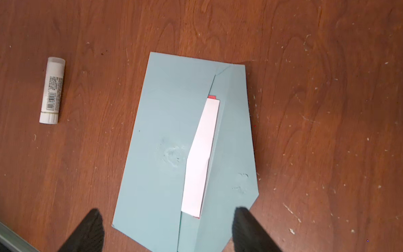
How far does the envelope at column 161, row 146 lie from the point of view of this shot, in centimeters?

28.0

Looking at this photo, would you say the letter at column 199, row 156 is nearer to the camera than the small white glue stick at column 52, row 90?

yes

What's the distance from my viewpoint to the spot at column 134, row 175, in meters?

0.291

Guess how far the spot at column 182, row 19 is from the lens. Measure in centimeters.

27.3

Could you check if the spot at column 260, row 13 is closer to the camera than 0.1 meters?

no

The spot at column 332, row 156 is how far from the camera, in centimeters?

23.0

